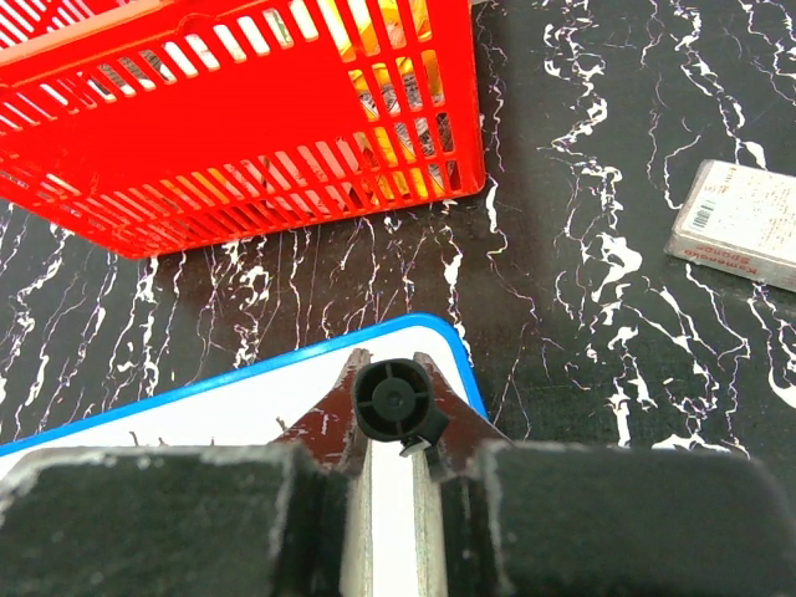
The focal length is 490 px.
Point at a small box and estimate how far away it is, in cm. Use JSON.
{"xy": [736, 220], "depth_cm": 31.2}
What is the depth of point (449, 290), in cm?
38.8
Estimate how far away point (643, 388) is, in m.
0.312
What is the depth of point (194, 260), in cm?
49.2
